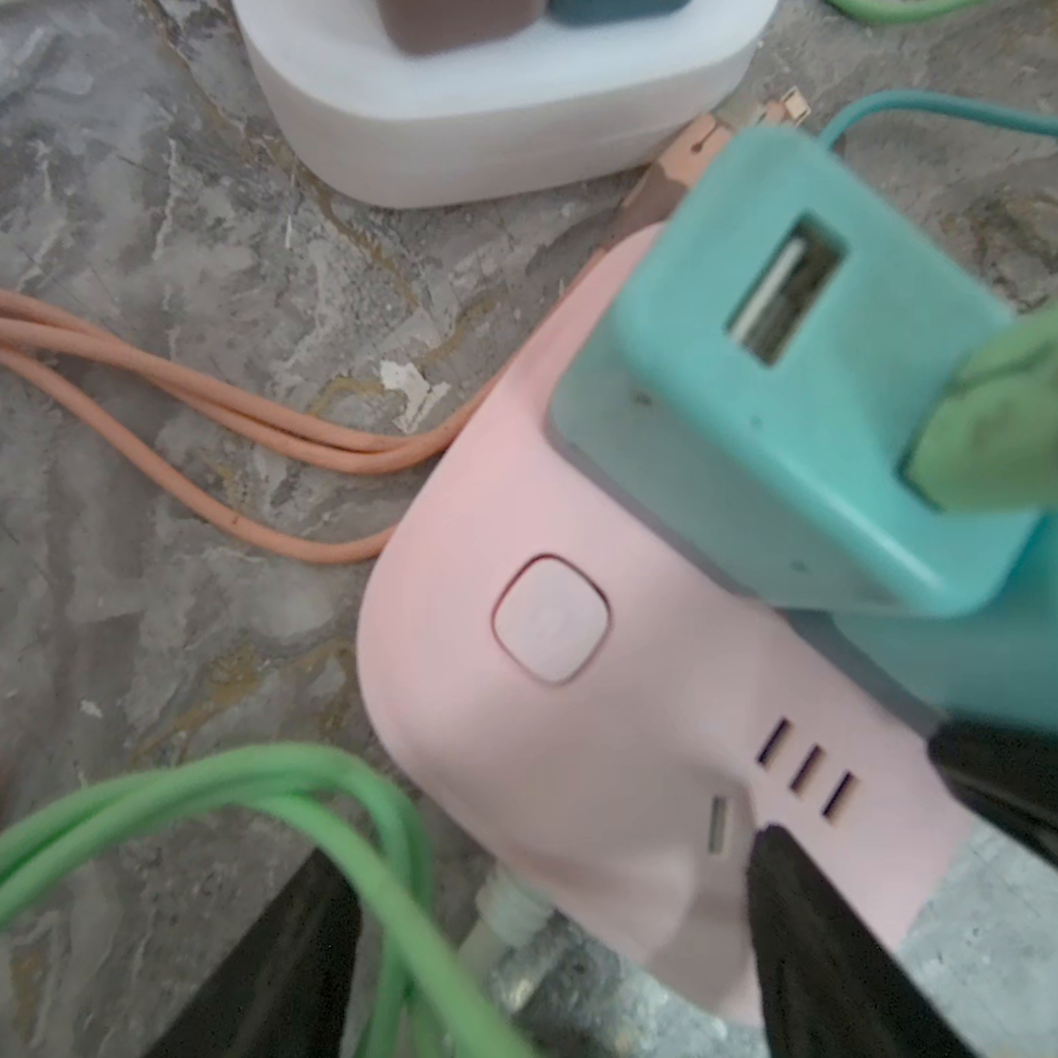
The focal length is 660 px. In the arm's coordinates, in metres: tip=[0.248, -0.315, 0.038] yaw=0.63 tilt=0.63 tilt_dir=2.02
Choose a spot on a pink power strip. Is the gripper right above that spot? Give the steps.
Pink power strip: pixel (617, 717)
Where the gripper would land: (545, 868)
Error right in the picture ≈ 0.011 m
Error up in the picture ≈ 0.020 m
Picture right, in the arm's axes = (cos(yaw), sin(yaw)) = (cos(0.63), sin(0.63)) = (0.808, 0.589)
Picture up, in the arm's axes = (-sin(yaw), cos(yaw)) = (-0.589, 0.808)
Move = error right * picture right + error up * picture up = 0.011 * (0.808, 0.589) + 0.020 * (-0.589, 0.808) = (-0.003, 0.023) m
Goal = tip + move = (0.248, -0.315) + (-0.003, 0.023) = (0.245, -0.292) m
Distance to move = sqrt((-0.003)^2 + 0.023^2) = 0.023 m
Lined up (within 0.02 m)? 0.023 >= 0.02, so no
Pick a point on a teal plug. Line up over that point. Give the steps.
Teal plug: pixel (748, 393)
Where the gripper would land: (545, 868)
Error right in the picture ≈ 0.011 m
Error up in the picture ≈ 0.051 m
Picture right, in the arm's axes = (cos(yaw), sin(yaw)) = (cos(0.63), sin(0.63)) = (0.808, 0.589)
Picture up, in the arm's axes = (-sin(yaw), cos(yaw)) = (-0.589, 0.808)
Move = error right * picture right + error up * picture up = 0.011 * (0.808, 0.589) + 0.051 * (-0.589, 0.808) = (-0.021, 0.048) m
Goal = tip + move = (0.248, -0.315) + (-0.021, 0.048) = (0.227, -0.267) m
Distance to move = sqrt((-0.021)^2 + 0.048^2) = 0.052 m
Already lined up (within 0.02 m)? 0.052 >= 0.02, so no
